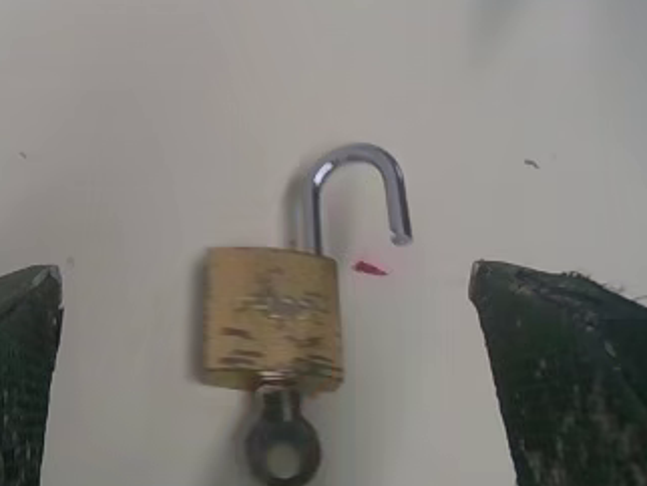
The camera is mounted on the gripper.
**What's the depth to the key at pixel x=282, y=438? [cm] Answer in a sentence.**
I'd estimate 13.4 cm.

**Let me know the depth of the spot at pixel x=563, y=438. [cm] Tell me briefly.**
Maybe 8.4 cm.

**Which is closer to where the photo was taken from, the padlock at pixel x=274, y=318 or the spot at pixel x=575, y=416? Answer in a sentence.**
That's the spot at pixel x=575, y=416.

**Depth to the spot at pixel x=195, y=374, please. [cm] Tell me briefly.**
Approximately 13.3 cm.

**Please report the distance between the lens and the spot at pixel x=463, y=49. [cm] Tell me briefly.**
Around 20.4 cm.

**Can you estimate how far the padlock at pixel x=274, y=318 is from the key at pixel x=282, y=438? [cm] Tell me briefly.**
Looks like 2.0 cm.

**Find which of the spot at pixel x=593, y=300 and the spot at pixel x=356, y=296 lies farther from the camera. Answer in a sentence.**
The spot at pixel x=356, y=296 is deeper.

**In three-dimensional space, how far apart are the spot at pixel x=463, y=49 and the spot at pixel x=593, y=300? [cm] Tell me briefly.**
Roughly 12.8 cm.

